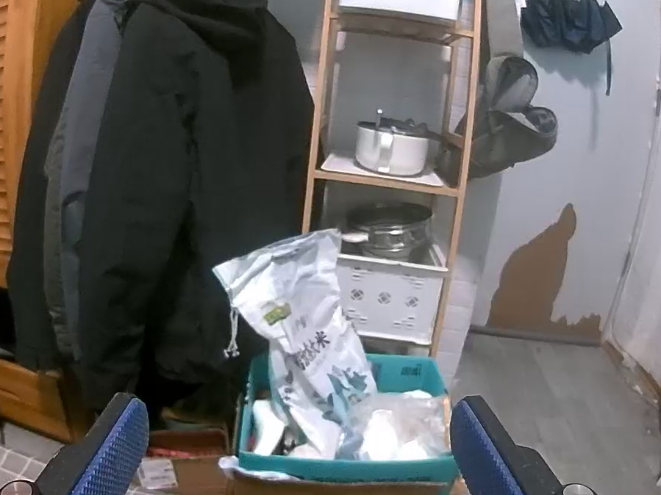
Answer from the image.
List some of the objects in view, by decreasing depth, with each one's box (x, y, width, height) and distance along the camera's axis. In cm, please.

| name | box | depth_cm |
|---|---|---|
| white storage bin | [337, 248, 110, 98] | 86.5 |
| white cooking pot | [354, 111, 78, 66] | 82.1 |
| white plastic bag | [213, 230, 163, 229] | 70.3 |

